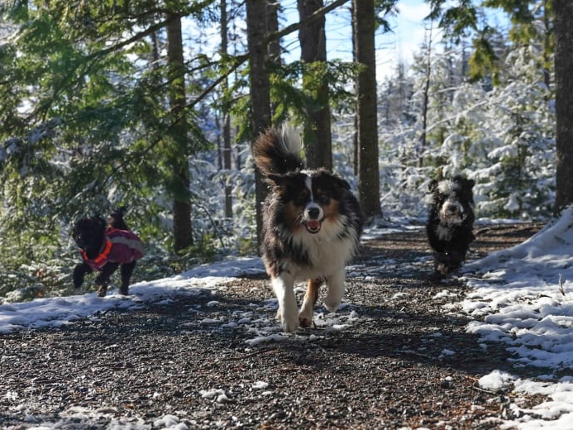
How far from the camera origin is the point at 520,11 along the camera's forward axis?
13.1 metres

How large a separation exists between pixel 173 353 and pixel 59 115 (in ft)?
24.4

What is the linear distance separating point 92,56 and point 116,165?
205cm

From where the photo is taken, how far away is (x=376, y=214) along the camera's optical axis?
15591mm

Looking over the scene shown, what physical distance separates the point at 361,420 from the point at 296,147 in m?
4.04

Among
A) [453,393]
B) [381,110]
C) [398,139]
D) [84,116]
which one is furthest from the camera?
[381,110]

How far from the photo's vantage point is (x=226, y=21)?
1148cm

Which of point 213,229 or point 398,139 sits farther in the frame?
point 398,139

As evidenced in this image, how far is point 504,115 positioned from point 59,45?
1501 cm

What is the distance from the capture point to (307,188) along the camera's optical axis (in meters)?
5.32

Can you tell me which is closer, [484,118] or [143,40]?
[143,40]

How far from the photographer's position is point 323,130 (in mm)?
13695

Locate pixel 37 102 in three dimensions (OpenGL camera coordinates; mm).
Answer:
(-5065, 2299, -11255)

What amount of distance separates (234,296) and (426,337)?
3242 mm

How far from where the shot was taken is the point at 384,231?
14784 millimetres

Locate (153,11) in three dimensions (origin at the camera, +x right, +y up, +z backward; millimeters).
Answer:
(-2604, 3974, -10774)

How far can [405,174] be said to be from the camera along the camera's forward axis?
3227 centimetres

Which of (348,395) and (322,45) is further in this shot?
(322,45)

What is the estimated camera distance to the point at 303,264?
5.36 metres

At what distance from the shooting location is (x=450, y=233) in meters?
7.37

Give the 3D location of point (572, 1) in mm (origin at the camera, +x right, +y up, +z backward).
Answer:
(3960, 2959, -7498)

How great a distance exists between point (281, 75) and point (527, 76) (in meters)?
17.9

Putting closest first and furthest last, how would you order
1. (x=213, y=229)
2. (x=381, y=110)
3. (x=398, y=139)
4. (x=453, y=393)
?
(x=453, y=393)
(x=213, y=229)
(x=398, y=139)
(x=381, y=110)
